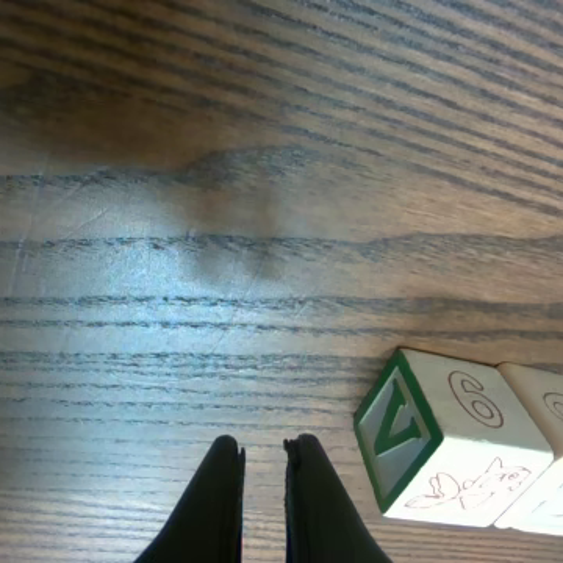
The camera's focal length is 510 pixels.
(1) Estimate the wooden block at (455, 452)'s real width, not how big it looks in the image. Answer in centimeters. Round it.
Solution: Roughly 5 cm.
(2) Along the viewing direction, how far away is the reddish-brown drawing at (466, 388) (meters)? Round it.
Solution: Around 0.12 m.
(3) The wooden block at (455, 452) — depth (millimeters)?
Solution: About 106 mm.
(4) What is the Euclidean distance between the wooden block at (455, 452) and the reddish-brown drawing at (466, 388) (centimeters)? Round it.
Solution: I'd say 2 cm.
